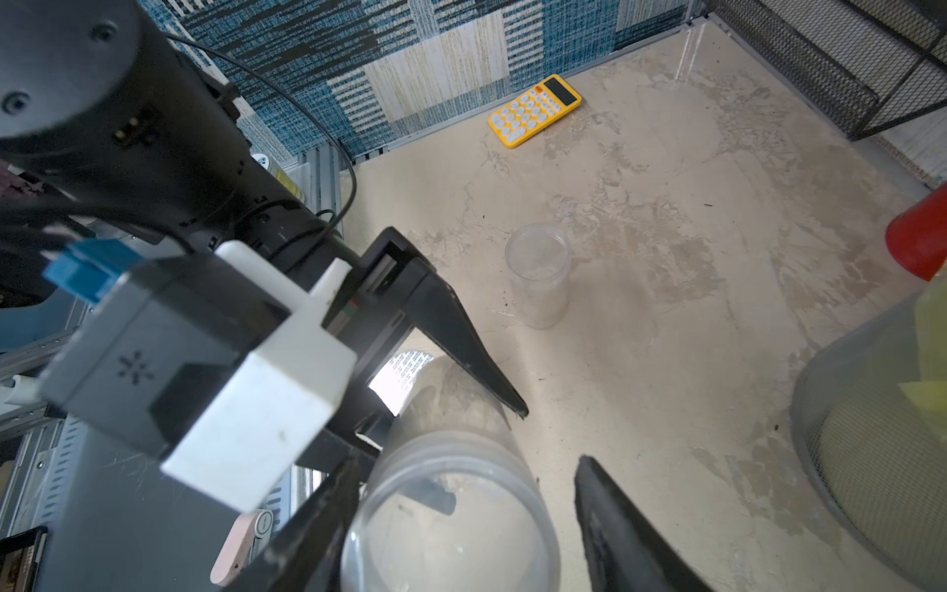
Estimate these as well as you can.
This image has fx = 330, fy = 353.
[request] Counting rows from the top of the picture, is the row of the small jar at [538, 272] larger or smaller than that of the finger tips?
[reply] Smaller
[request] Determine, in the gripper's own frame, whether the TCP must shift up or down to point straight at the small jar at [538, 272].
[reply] Down
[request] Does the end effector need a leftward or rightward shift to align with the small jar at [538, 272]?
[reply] Right
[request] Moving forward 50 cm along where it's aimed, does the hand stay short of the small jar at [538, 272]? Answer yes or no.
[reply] No
